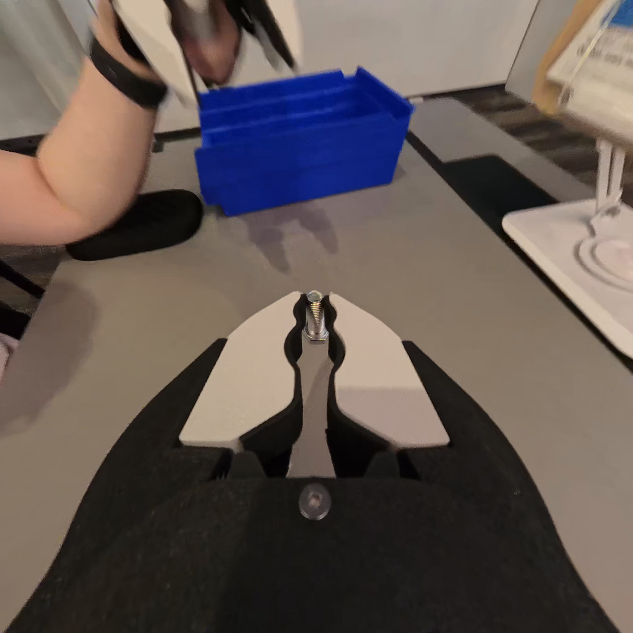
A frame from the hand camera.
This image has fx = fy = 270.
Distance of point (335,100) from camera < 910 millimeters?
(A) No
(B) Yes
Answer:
B
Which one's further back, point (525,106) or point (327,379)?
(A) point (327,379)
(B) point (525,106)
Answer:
B
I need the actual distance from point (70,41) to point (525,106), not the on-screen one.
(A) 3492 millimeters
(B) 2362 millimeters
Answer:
A
